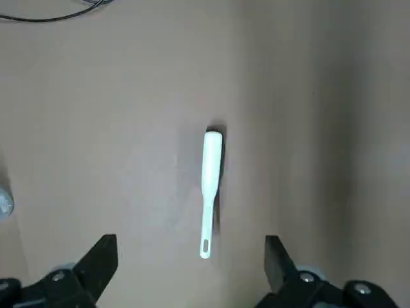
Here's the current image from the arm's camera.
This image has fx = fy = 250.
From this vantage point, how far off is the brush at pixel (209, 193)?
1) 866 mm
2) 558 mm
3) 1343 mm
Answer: 2) 558 mm
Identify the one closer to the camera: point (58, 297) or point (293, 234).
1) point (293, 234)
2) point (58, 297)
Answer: 2) point (58, 297)
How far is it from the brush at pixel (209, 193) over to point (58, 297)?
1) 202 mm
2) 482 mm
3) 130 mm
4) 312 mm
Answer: 2) 482 mm
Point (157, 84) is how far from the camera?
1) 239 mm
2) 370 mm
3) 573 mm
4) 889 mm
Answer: 3) 573 mm
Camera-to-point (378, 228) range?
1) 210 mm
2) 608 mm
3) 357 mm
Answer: 2) 608 mm
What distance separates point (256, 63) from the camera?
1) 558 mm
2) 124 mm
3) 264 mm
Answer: 1) 558 mm
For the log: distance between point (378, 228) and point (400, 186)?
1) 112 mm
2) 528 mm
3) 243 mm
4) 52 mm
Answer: 1) 112 mm
